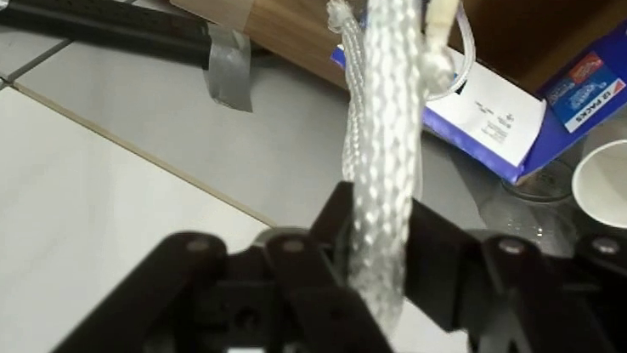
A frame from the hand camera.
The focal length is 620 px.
**Tell me the distance from the viewpoint to point 622,190.**
Roughly 609 mm from the viewpoint.

**Point 493,88 and point 474,189: how much farther off is the second one?**
Looks like 232 mm.

**quick q: point 104,247 under 300 mm from the cam? Write 1 for yes and 0 for no.**
0

